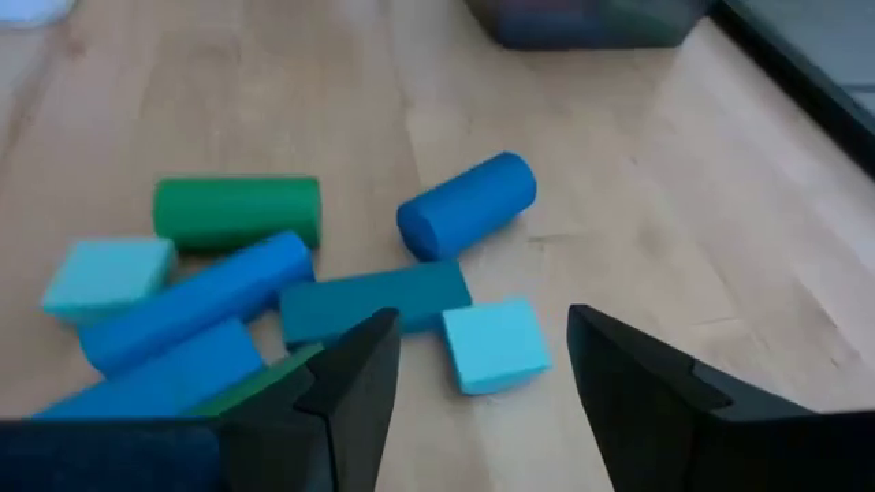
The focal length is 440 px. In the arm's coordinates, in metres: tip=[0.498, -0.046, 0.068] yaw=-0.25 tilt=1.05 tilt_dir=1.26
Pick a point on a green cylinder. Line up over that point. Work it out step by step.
Green cylinder: at (216, 213)
Spot straight below the gripper: (449, 417)
Offset right in the picture ≈ -0.095 m
Offset up in the picture ≈ 0.065 m
Picture right, in the arm's axes = (cos(yaw), sin(yaw)) = (cos(-0.25), sin(-0.25)) = (0.969, -0.247)
Picture up, in the arm's axes = (-sin(yaw), cos(yaw)) = (0.247, 0.969)
Move = offset right · picture right + offset up · picture up = -0.095 · (0.969, -0.247) + 0.065 · (0.247, 0.969) = (-0.076, 0.086) m
Target = tip + move = (0.498, -0.046) + (-0.076, 0.086) = (0.422, 0.040) m
Length of the move = √((-0.076)² + 0.086²) = 0.115 m
Lined up already (within 0.02 m)? 0.115 ≥ 0.02, so no
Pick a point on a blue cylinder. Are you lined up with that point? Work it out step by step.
Blue cylinder: at (469, 205)
Spot straight below the gripper: (449, 417)
Offset right in the picture ≈ 0.006 m
Offset up in the picture ≈ 0.081 m
Picture right, in the arm's axes = (cos(yaw), sin(yaw)) = (cos(-0.25), sin(-0.25)) = (0.969, -0.247)
Picture up, in the arm's axes = (-sin(yaw), cos(yaw)) = (0.247, 0.969)
Move = offset right · picture right + offset up · picture up = 0.006 · (0.969, -0.247) + 0.081 · (0.247, 0.969) = (0.026, 0.077) m
Target = tip + move = (0.498, -0.046) + (0.026, 0.077) = (0.524, 0.031) m
Length of the move = √(0.026² + 0.077²) = 0.081 m
Lined up (within 0.02 m)? 0.081 ≥ 0.02, so no
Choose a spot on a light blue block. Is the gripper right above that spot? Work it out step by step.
Light blue block: at (499, 354)
Spot straight below the gripper: (449, 417)
Offset right in the picture ≈ 0.017 m
Offset up in the picture ≈ 0.018 m
Picture right, in the arm's axes = (cos(yaw), sin(yaw)) = (cos(-0.25), sin(-0.25)) = (0.969, -0.247)
Picture up, in the arm's axes = (-sin(yaw), cos(yaw)) = (0.247, 0.969)
Move = offset right · picture right + offset up · picture up = 0.017 · (0.969, -0.247) + 0.018 · (0.247, 0.969) = (0.021, 0.013) m
Target = tip + move = (0.498, -0.046) + (0.021, 0.013) = (0.519, -0.033) m
Length of the move = √(0.021² + 0.013²) = 0.025 m
Lined up (within 0.02 m)? 0.025 ≥ 0.02, so no
